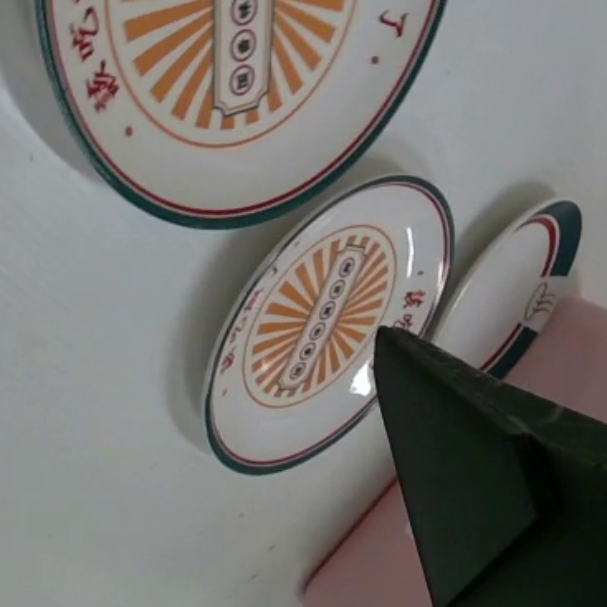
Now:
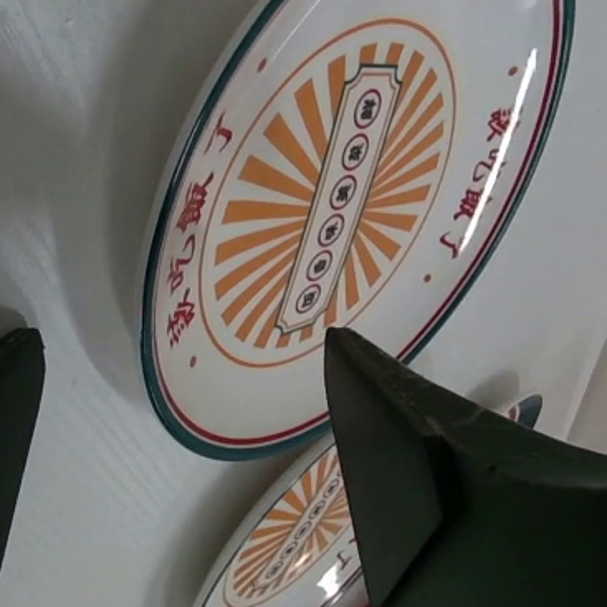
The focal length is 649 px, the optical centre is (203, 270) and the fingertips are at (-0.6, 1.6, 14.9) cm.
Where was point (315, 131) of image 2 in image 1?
out of view
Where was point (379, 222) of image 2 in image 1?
[299, 1]
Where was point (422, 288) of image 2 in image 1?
[371, 70]
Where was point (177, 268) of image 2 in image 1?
[83, 37]
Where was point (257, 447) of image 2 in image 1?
[232, 217]
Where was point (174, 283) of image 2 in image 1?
[83, 51]
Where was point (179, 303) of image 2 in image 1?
[96, 72]
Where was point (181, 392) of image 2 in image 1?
[124, 160]
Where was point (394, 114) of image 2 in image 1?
out of view
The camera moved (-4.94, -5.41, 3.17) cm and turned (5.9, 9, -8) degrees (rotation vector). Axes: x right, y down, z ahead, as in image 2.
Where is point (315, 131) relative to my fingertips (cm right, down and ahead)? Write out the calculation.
Match in image 1: out of view, so can't triangulate
Depth ≈ 17.0 cm
Right of the camera = (x − centre x) × depth / focal length = (315 − 203) × 17.0 / 649 = 2.9 cm
Down from the camera = (y − centre y) × depth / focal length = (131 − 270) × 17.0 / 649 = -3.6 cm
From the fingertips = (right, down, depth) − fingertips = (2.9, -3.6, 17.0) − (-0.6, 1.6, 14.9) = (3.5, -5.2, 2.1) cm
Between the fingers? no
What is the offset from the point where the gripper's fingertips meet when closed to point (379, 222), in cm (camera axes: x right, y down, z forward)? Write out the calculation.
Match in image 1: (299, 1)
Lens distortion: small
Without the rotation = (299, 1) rotated by (-5.9, -9, 8) degrees = (225, 88)
Disparity in x = 225 − 379 = -154 px
Pixels from centre = 225 − 203 = 22 px
Depth = (focal length × move right − pixels from centre × move ahead) / disparity = (649 × (-4.94) − 22 × 3.17) / (-154) = (-3206.06 − 69.74) / (-154) = -3275.8 / (-154) = 21.3 cm
Right of the camera = (x − centre x) × depth / focal length = (379 − 203) × 21.3 / 649 = 5.8 cm
Down from the camera = (y − centre y) × depth / focal length = (222 − 270) × 21.3 / 649 = -1.6 cm
From the fingertips = (right, down, depth) − fingertips = (5.8, -1.6, 21.3) − (-0.6, 1.6, 14.9) = (6.4, -3.2, 6.4) cm
Between the fingers? no
